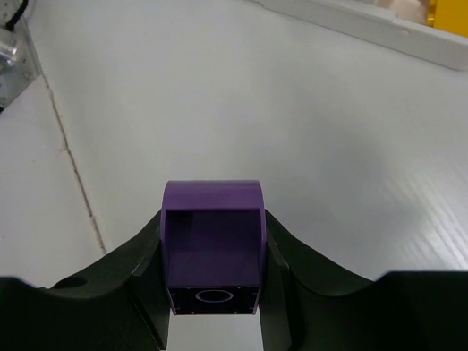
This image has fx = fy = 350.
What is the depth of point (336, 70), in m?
0.310
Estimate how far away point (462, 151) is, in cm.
26.0
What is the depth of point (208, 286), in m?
0.109
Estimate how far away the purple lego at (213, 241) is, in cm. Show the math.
Actual size: about 4.6 cm
Endpoints: (213, 182), (213, 312)
Size in the image = 312 - 182 = 130 px
Distance from the camera = focal length * actual size / size in the image = 350 * 4.6 / 130 = 12.4 cm
